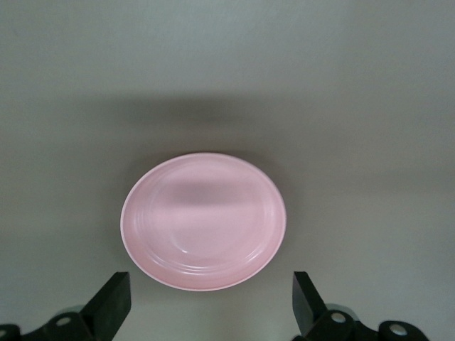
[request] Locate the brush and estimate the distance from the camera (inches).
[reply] Not in the image.
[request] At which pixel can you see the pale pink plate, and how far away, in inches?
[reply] [204, 220], 14 in
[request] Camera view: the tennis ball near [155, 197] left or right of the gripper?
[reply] Not in frame.
